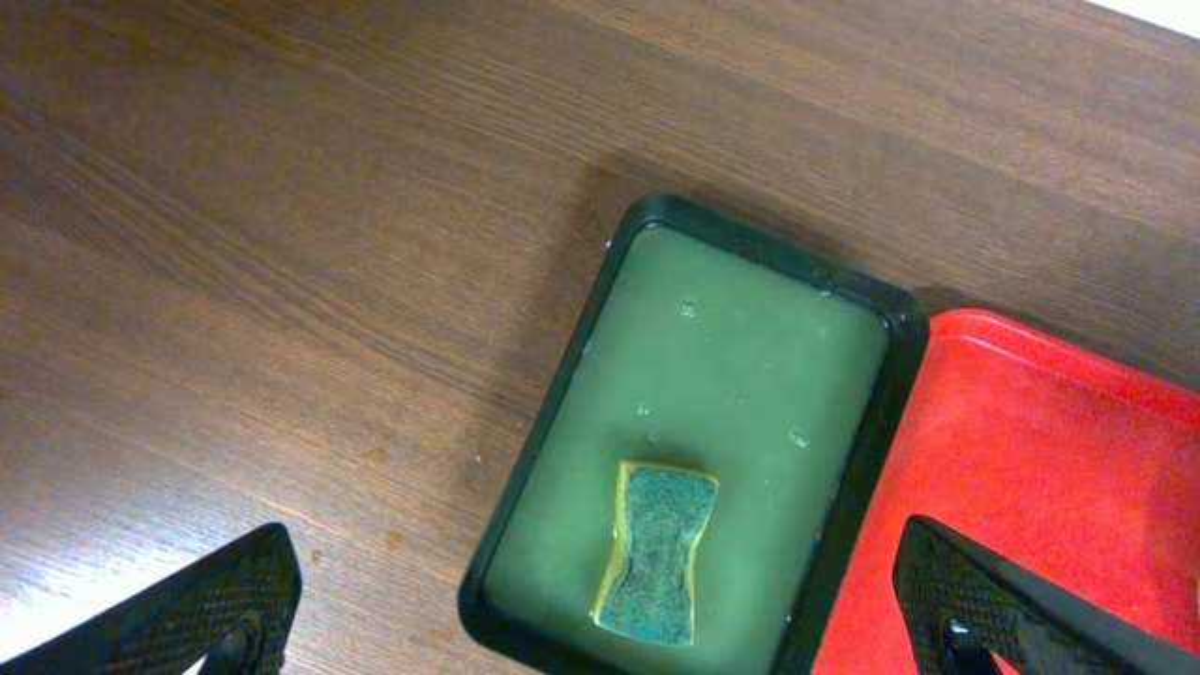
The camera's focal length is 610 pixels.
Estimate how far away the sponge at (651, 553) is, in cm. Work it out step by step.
Actual size ≈ 4.4 cm
Endpoints: (613, 547), (692, 560)
Apparent size = √((692 − 613)² + (560 − 547)²) = 80 px
Distance from the camera = focal length × actual size / apparent size = 610 × 4.4 / 80 = 33.5 cm
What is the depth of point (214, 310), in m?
0.386
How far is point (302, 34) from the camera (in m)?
0.420
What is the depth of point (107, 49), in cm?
41.7
